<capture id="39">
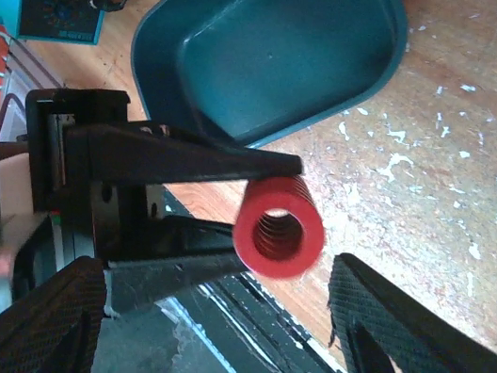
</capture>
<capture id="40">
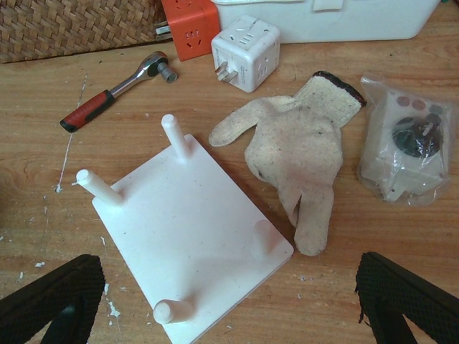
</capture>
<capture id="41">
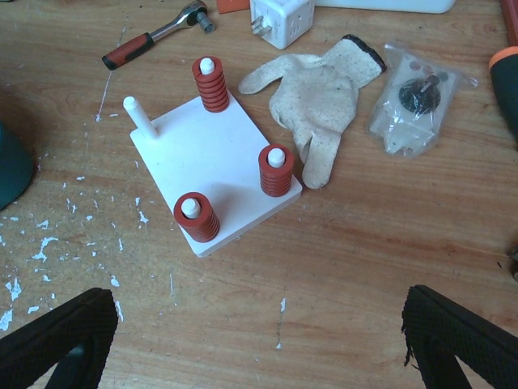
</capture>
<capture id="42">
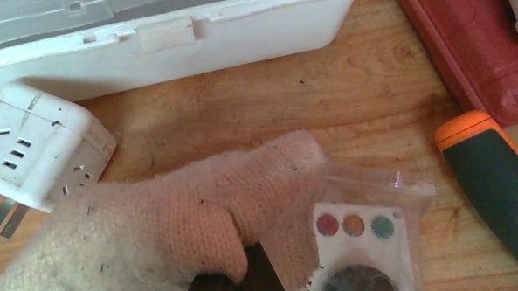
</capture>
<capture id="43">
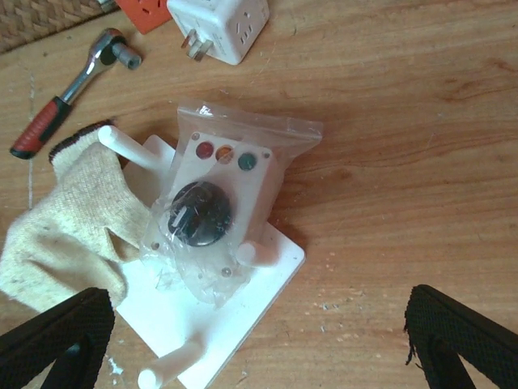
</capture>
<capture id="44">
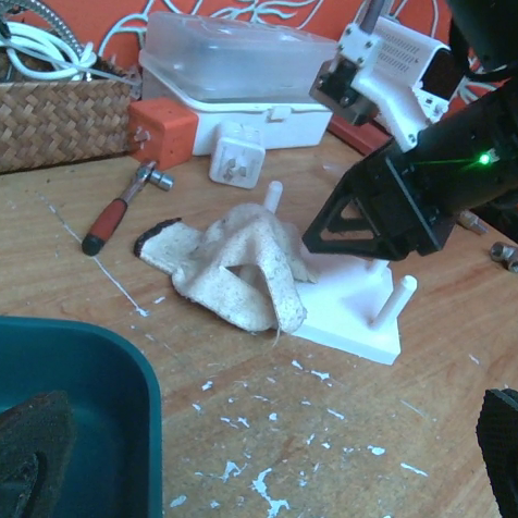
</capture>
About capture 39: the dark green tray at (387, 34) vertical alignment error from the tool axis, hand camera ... 2.0cm up
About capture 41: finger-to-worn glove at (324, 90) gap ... 29.7cm
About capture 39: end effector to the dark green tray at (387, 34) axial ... 23.4cm
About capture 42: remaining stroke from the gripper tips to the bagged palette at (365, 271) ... 4.5cm
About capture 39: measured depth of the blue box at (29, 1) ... 41.4cm
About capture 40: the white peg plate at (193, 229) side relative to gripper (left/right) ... Left
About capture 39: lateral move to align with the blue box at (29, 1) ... 21.9cm left
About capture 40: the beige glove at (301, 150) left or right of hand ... Right
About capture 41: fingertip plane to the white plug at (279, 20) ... 33.5cm
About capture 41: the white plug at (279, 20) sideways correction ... 1.9cm right
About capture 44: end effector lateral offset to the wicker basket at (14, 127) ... 23.3cm left
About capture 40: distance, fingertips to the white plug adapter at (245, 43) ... 25.7cm
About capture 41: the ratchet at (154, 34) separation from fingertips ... 40.4cm
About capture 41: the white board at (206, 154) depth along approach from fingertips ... 23.6cm
